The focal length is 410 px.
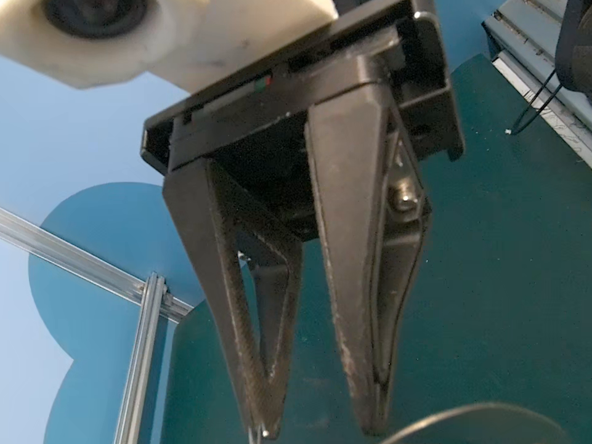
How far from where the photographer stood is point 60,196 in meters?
0.65

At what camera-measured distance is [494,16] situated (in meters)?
0.57

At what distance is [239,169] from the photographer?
0.455 ft

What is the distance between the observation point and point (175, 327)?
0.81 metres

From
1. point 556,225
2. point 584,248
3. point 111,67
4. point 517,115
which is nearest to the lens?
point 111,67

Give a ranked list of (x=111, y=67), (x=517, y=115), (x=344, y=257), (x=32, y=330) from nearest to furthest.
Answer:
(x=111, y=67) < (x=344, y=257) < (x=517, y=115) < (x=32, y=330)

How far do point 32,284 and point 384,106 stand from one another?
2.378 ft

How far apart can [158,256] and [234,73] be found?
26.18 inches

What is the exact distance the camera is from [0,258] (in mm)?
635

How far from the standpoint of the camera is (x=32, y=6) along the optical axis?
6.6 cm

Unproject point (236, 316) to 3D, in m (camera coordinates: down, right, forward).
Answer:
(0.026, -0.018, 0.117)

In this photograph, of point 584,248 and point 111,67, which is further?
point 584,248

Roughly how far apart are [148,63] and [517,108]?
48.0 cm

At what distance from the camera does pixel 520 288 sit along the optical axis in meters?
0.38

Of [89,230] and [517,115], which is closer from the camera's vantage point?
[517,115]

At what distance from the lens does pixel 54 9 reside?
0.07 m

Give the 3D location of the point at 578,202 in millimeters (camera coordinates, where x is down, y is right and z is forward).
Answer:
(-13, 238, 381)

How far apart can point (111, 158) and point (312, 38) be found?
0.58 metres

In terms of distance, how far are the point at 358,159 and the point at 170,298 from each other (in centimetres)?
75.4

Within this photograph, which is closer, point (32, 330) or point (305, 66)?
point (305, 66)

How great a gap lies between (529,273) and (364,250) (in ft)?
1.08

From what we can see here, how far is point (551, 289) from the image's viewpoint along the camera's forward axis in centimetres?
35.9

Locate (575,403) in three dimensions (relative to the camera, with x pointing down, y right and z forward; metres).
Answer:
(0.122, 0.198, 0.308)
